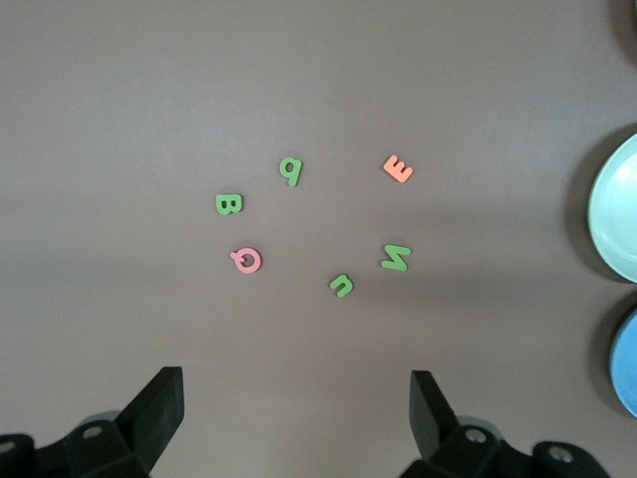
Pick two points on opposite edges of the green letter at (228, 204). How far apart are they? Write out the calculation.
Physical size ≈ 3.3 cm
Edge pixels: (216, 204), (242, 204)
Apparent size = 242 - 216 = 26 px
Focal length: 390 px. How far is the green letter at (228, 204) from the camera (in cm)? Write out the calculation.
Distance from the camera = focal length × physical size / apparent size = 390 × 3.3 / 26 = 49.5 cm
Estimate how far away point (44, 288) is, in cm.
51.0
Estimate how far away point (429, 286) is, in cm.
49.2
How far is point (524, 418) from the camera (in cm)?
52.0
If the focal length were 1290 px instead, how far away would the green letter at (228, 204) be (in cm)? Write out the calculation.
Distance from the camera = focal length × physical size / apparent size = 1290 × 3.3 / 26 = 163.7 cm
